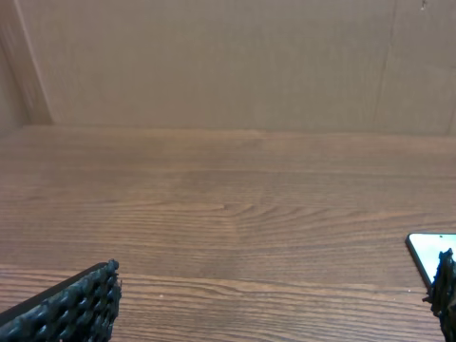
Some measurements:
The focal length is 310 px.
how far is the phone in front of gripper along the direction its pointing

7.7 inches

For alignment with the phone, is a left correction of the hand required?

no

